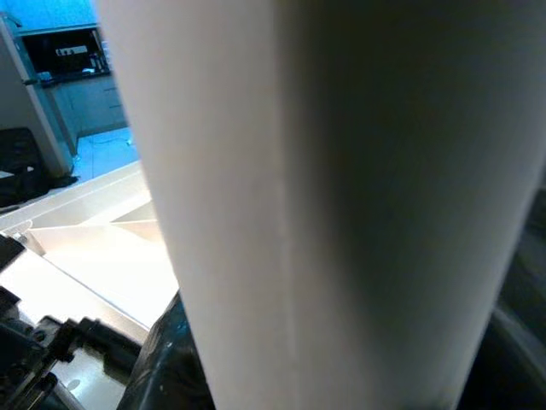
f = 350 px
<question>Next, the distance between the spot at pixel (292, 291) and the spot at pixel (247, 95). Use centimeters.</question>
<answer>3.1 centimeters.</answer>
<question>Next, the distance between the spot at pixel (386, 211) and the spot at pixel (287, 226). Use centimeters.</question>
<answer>1.4 centimeters.</answer>
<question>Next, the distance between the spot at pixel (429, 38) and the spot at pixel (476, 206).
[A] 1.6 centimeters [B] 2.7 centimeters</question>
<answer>[B] 2.7 centimeters</answer>
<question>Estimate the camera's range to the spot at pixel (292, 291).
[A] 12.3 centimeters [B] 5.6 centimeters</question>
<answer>[B] 5.6 centimeters</answer>
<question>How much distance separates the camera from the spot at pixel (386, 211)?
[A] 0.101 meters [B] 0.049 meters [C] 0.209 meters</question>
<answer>[B] 0.049 meters</answer>
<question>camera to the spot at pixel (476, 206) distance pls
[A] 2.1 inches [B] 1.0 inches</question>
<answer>[A] 2.1 inches</answer>
